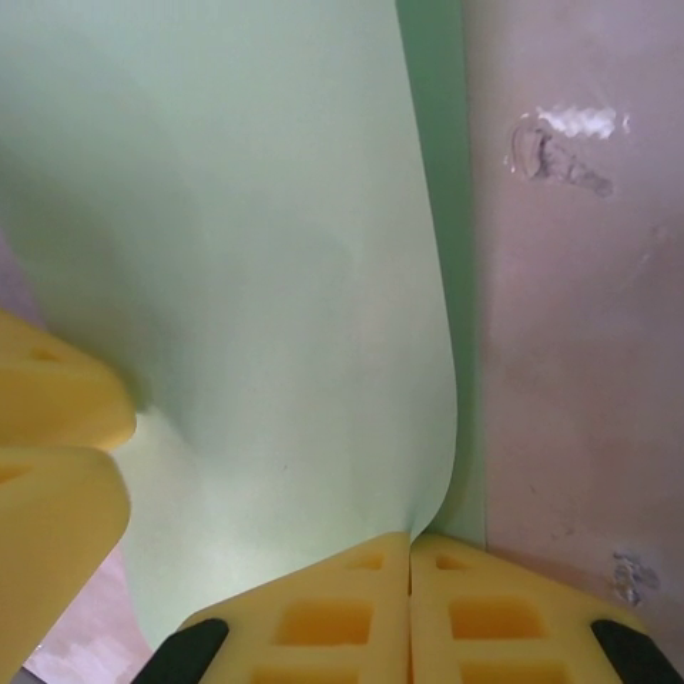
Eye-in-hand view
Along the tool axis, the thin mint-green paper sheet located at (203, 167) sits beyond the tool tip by 0.7 inches.
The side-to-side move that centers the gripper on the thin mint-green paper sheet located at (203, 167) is 1.2 inches left.
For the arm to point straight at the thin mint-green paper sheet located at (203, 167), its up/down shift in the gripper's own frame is 2.4 inches up.
